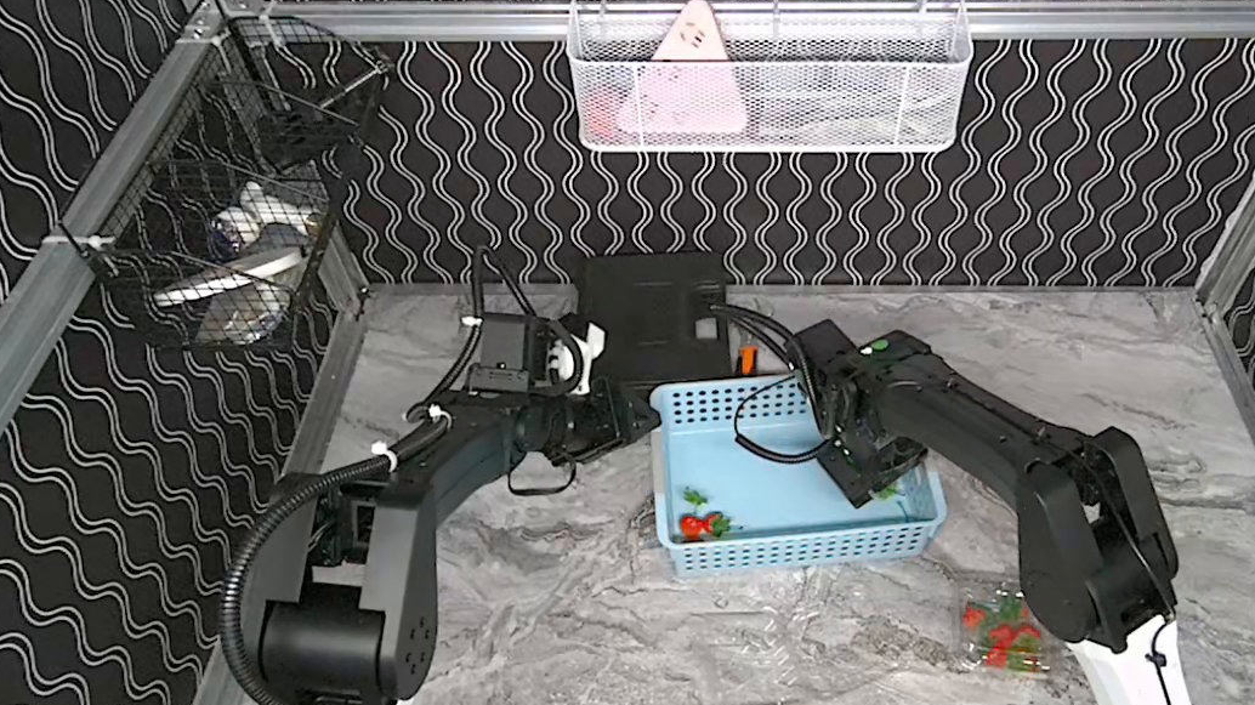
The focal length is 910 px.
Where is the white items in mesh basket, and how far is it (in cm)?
(256, 245), 87.6 cm
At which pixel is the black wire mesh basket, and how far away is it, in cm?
(216, 232), 85.1 cm
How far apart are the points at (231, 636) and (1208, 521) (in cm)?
95.2
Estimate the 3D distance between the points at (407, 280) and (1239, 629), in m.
1.105
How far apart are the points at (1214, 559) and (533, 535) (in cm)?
74.1
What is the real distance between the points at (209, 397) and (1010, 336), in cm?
94.2
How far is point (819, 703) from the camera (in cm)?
87.7
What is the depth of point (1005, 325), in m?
1.191
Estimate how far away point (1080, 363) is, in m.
1.156
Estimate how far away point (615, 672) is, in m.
0.899
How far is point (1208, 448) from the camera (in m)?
1.065
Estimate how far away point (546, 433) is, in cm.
82.8
